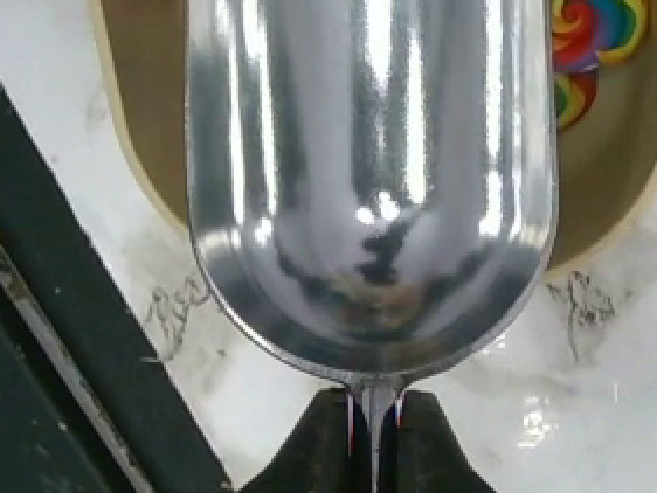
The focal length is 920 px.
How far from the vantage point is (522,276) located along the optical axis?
5.08 inches

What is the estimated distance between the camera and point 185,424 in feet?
0.862

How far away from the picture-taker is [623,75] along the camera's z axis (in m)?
0.180

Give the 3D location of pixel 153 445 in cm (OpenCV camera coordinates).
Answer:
(-5.1, 5.8, 27.1)

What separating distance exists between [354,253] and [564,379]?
0.389 ft

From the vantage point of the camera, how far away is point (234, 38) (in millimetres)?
134

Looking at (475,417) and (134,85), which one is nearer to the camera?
(134,85)

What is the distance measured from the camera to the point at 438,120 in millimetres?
129

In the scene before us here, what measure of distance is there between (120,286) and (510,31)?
14.5 centimetres

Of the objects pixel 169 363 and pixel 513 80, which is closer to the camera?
pixel 513 80

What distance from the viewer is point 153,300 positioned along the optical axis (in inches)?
9.59

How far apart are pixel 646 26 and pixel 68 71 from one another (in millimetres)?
130

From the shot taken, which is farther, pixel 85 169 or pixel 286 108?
pixel 85 169

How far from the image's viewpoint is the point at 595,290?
21.7 cm

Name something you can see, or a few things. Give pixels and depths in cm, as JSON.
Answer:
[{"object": "silver scoop", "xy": [368, 75], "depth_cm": 12.9}]

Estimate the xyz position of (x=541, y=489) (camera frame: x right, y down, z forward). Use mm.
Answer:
(59, 67, 246)

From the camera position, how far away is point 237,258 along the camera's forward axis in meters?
0.134

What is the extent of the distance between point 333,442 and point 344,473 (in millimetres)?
10
